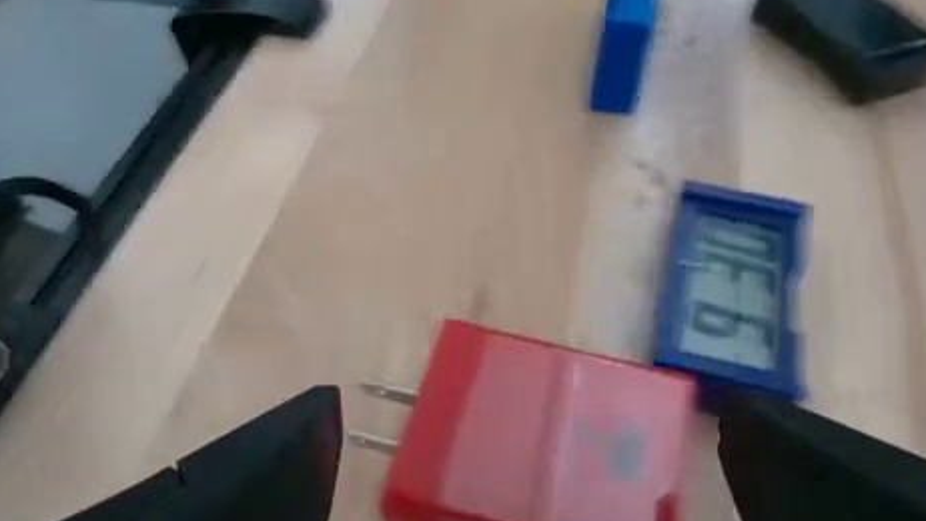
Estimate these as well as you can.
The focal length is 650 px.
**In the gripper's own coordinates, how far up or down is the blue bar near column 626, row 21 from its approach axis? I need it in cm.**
6.7 cm up

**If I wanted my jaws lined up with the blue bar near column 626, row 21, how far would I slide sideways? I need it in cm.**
4.0 cm right

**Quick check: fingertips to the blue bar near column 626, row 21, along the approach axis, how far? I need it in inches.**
4.9 in

